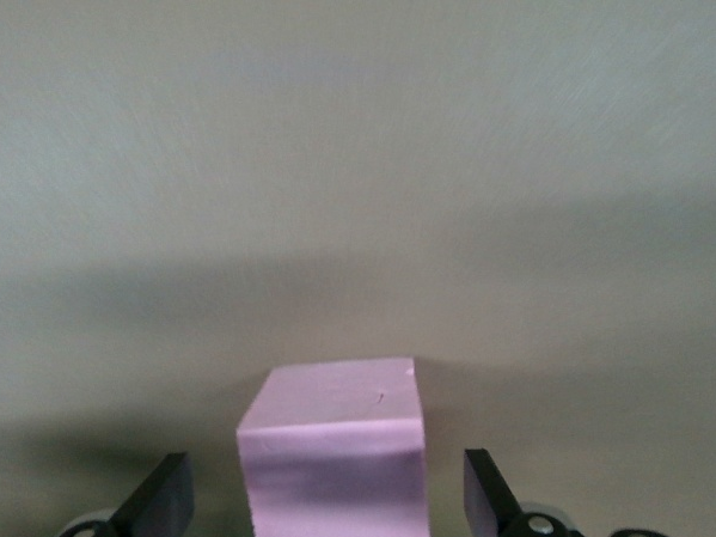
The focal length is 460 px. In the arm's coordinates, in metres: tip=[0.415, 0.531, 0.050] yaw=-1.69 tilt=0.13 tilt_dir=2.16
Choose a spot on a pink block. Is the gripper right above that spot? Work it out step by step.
Pink block: at (334, 478)
Where the gripper would land: (329, 457)
Error right in the image: about 0.005 m
Error up in the image: about 0.004 m
Image right, in the arm's axes = (cos(yaw), sin(yaw)) = (cos(-1.69), sin(-1.69)) = (-0.119, -0.993)
Image up, in the arm's axes = (-sin(yaw), cos(yaw)) = (0.993, -0.119)
Move = error right * image right + error up * image up = 0.005 * (-0.119, -0.993) + 0.004 * (0.993, -0.119) = (0.003, -0.005) m
Goal = tip + move = (0.415, 0.531) + (0.003, -0.005) = (0.418, 0.526) m
Distance to move = sqrt(0.003^2 + (-0.005)^2) = 0.006 m
Lined up (within 0.02 m)? 0.006 < 0.02, so yes
